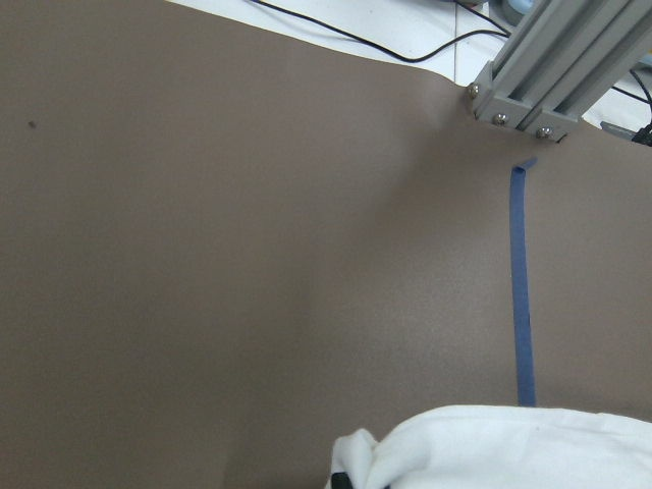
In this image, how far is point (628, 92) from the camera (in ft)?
1.748

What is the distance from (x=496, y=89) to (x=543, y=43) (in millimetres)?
39

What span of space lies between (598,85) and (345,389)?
23.4 cm

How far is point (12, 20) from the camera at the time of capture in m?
0.266

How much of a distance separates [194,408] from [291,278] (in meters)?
0.075

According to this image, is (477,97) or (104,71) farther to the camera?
(477,97)

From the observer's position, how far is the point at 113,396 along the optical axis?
0.196 metres

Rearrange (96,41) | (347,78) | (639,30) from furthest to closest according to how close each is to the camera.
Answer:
1. (347,78)
2. (96,41)
3. (639,30)

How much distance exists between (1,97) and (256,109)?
13.2 centimetres

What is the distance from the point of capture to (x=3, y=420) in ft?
0.600

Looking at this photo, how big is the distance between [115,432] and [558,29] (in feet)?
0.966

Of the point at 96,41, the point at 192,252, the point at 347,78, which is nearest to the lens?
the point at 192,252

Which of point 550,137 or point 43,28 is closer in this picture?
point 43,28

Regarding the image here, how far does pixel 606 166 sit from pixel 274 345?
0.268 meters

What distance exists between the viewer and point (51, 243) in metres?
0.217

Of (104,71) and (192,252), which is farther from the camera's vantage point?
(104,71)

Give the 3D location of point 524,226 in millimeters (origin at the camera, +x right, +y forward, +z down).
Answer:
(121, 290, -13)

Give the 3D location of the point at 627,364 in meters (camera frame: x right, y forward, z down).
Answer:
(0.169, 0.265, 0.066)

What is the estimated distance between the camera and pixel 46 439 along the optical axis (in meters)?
0.184

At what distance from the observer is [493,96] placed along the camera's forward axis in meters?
0.301

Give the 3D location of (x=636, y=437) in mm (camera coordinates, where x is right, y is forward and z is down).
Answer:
(158, 241, 97)

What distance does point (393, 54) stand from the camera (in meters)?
0.492

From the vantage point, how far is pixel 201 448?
195mm
